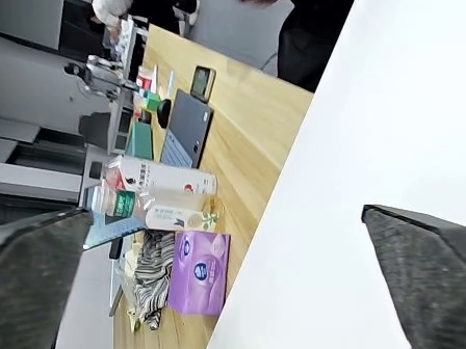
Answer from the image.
I'm curious how wide the purple tissue pack located at x=197, y=292 is.
(a) 1.1 inches
(b) 1.9 inches
(c) 3.3 inches
(c) 3.3 inches
Give the true size of the purple tissue pack located at x=197, y=292 along its longest axis.
(a) 9.1 inches
(b) 2.6 inches
(c) 4.8 inches
(c) 4.8 inches
Please estimate how far the purple tissue pack located at x=197, y=292 lies from the bottle located at x=176, y=214.
(a) 2.9 inches
(b) 1.6 inches
(c) 5.3 inches
(c) 5.3 inches
